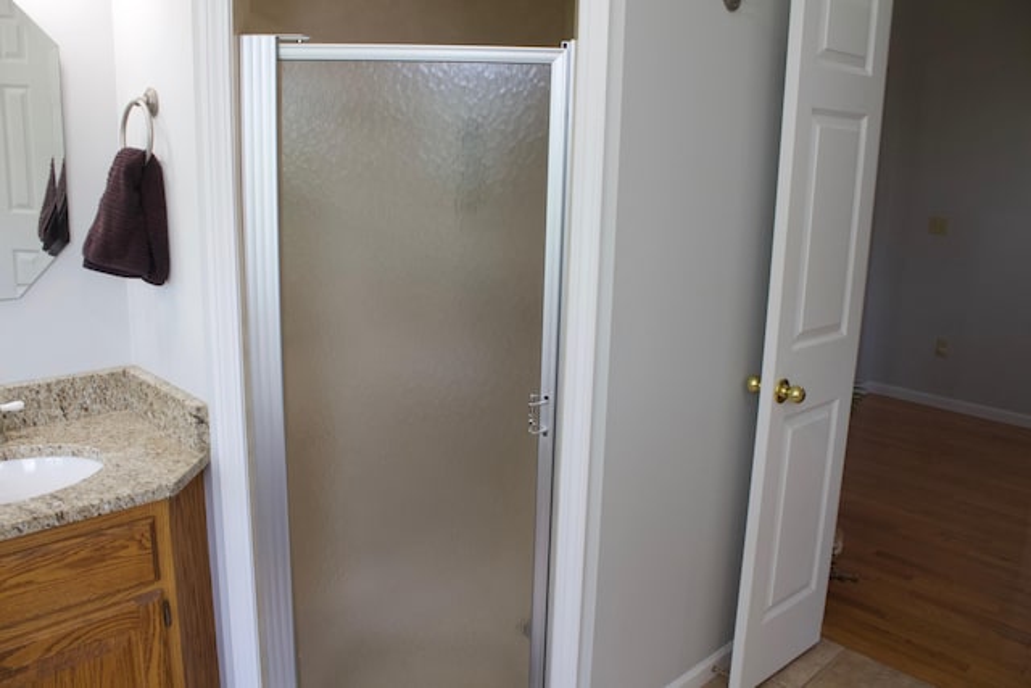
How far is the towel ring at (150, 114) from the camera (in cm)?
167.3
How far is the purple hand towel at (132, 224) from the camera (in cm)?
166.1
